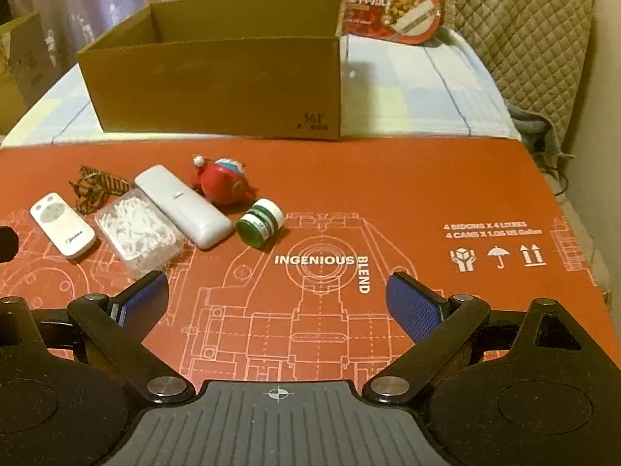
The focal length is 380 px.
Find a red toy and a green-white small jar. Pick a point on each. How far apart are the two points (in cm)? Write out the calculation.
Red toy: pixel (225, 181), depth: about 34.7 cm
Green-white small jar: pixel (259, 224), depth: about 31.6 cm
Gap in the image plane: about 4.9 cm
Depth gap = 34.7 - 31.6 = 3.1 cm
Distance = sqrt(gap in the image plane^2 + depth gap^2) = sqrt(4.9^2 + 3.1^2) = 5.8 cm
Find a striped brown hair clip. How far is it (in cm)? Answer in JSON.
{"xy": [96, 185], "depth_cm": 39.4}
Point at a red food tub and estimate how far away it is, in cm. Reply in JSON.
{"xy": [390, 9], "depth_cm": 63.6}
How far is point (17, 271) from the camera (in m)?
0.319
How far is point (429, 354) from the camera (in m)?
0.066
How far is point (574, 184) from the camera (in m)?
0.803
